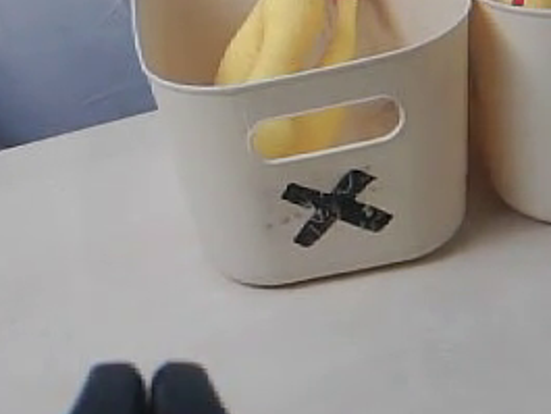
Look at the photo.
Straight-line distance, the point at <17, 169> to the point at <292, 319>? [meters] 0.279
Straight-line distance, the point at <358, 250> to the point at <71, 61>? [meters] 0.445
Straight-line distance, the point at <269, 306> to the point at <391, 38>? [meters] 0.224
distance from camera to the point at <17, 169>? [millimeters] 752
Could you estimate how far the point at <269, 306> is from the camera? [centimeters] 59.2
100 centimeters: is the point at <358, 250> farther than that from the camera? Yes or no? no
